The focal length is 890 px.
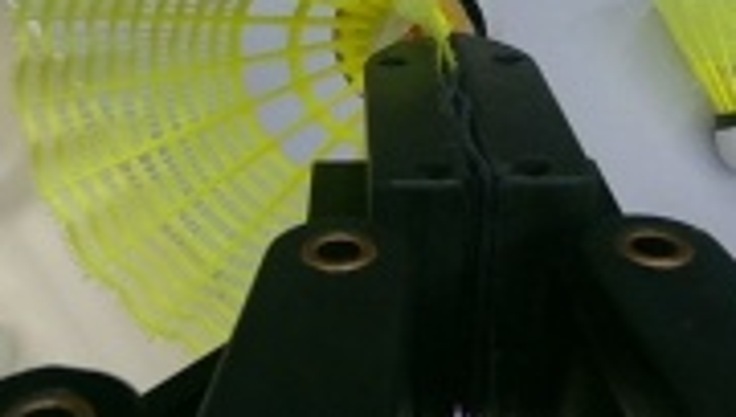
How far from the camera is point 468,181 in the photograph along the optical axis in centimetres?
8.9

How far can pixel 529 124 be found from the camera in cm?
9.8

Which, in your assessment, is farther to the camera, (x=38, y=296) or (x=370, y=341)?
(x=38, y=296)

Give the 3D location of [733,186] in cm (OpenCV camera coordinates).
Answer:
(14.8, -0.9, 35.7)

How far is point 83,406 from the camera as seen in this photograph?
65 mm

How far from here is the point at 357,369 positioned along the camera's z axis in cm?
6.6

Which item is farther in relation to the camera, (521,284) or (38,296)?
(38,296)

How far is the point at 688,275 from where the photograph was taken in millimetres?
74

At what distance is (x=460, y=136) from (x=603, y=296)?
0.096 feet

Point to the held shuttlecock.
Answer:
[190,96]

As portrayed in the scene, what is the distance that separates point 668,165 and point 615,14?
0.069 m

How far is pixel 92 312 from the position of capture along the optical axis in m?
0.300

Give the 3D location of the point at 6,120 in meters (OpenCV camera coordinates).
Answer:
(-0.124, -0.030, 0.303)

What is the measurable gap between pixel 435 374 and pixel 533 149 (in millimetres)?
25

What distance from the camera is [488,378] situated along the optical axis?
0.295 ft

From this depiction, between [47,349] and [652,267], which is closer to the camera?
[652,267]

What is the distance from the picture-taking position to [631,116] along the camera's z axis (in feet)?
1.178

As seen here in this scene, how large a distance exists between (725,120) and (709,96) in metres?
0.015
